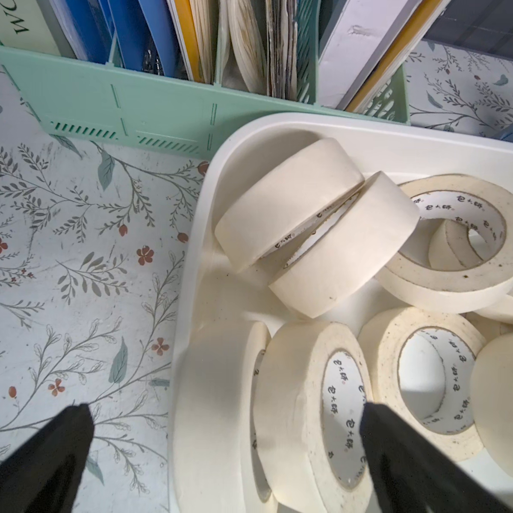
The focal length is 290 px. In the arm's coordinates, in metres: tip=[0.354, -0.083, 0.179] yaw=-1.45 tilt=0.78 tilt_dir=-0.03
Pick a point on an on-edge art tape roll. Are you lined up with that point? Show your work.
On-edge art tape roll: at (312, 394)
Going straight down, the gripper lands at: (207, 394)
Offset right in the picture ≈ 0.063 m
Offset up in the picture ≈ -0.004 m
Picture right, in the arm's axes = (cos(yaw), sin(yaw)) = (cos(-1.45), sin(-1.45)) = (0.121, -0.993)
Picture up, in the arm's axes = (-sin(yaw), cos(yaw)) = (0.993, 0.121)
Move = offset right × picture right + offset up × picture up = 0.063 × (0.121, -0.993) + (-0.004) × (0.993, 0.121) = (0.004, -0.063) m
Goal = tip + move = (0.354, -0.083) + (0.004, -0.063) = (0.358, -0.146) m
Length of the move = √(0.004² + (-0.063)²) = 0.063 m
Lined up (within 0.02 m)? 0.063 ≥ 0.02, so no
